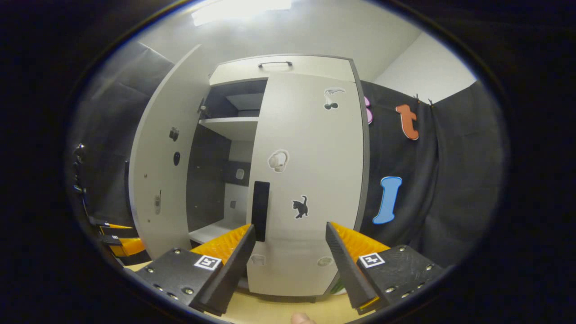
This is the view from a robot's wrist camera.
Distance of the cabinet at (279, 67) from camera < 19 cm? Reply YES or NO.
NO

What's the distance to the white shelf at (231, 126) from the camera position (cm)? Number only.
44.1

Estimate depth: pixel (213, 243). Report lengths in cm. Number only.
9.4

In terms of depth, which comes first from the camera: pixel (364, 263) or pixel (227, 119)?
pixel (364, 263)

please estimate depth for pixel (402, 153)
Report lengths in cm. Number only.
61.7

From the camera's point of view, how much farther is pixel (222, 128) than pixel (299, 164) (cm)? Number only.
17.7

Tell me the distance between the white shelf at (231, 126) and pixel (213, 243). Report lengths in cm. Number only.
43.0

